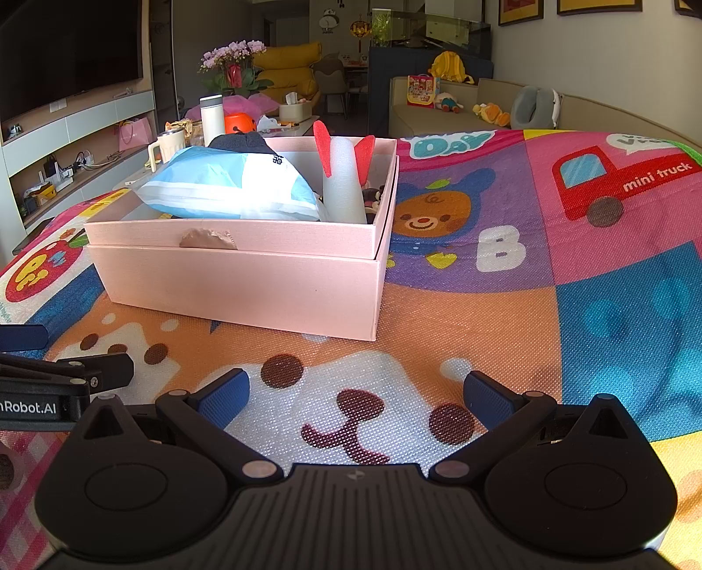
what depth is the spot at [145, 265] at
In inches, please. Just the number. 6.4
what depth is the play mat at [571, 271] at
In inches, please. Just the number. 6.6
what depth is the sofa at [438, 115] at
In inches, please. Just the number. 58.6
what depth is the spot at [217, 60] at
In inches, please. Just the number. 47.7
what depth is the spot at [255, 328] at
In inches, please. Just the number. 7.0
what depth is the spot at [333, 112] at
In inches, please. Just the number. 148.9
